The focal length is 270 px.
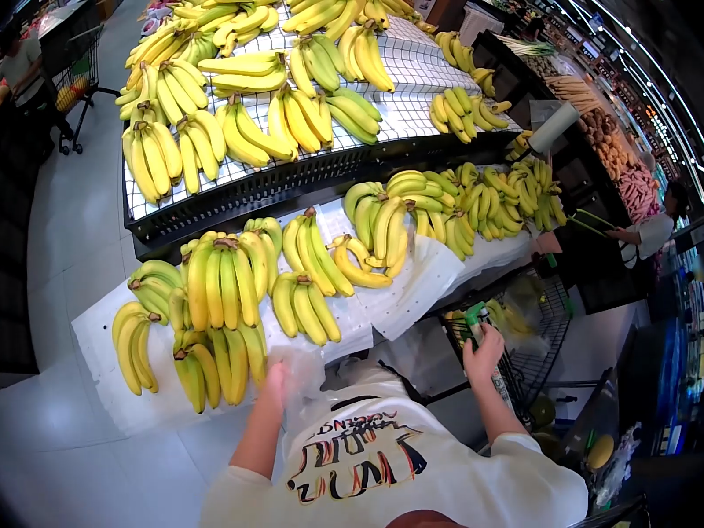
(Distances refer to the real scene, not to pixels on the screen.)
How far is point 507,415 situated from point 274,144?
0.772 m

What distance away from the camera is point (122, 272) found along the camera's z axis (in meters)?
1.401

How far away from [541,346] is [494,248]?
1.650 ft

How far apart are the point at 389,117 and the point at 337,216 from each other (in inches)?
14.80

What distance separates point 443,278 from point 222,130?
72.9 centimetres

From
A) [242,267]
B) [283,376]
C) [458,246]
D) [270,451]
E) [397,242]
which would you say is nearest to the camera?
[270,451]

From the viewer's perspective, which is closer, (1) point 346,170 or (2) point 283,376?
(2) point 283,376

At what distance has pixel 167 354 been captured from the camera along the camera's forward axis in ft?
2.040

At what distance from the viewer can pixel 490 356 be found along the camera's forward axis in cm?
54.3

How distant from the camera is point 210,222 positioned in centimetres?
65.1

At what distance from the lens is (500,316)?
1175 millimetres

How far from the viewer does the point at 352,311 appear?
809mm

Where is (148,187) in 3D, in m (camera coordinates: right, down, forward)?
(-0.451, -0.172, 0.458)

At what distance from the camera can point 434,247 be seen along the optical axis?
2.718 ft

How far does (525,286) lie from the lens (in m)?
1.146

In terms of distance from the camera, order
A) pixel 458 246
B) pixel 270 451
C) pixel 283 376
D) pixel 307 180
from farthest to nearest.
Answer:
pixel 458 246 > pixel 307 180 > pixel 283 376 > pixel 270 451

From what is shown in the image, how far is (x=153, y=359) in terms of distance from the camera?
0.605m

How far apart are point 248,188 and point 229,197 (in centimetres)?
5.5

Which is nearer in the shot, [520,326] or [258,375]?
[258,375]

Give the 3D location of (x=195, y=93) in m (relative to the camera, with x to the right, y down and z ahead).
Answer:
(-0.381, -0.422, 0.486)

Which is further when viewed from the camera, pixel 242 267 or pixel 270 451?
pixel 242 267

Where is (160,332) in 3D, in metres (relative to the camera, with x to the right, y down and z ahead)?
(-0.563, 0.201, 0.636)

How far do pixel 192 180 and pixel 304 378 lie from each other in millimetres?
502
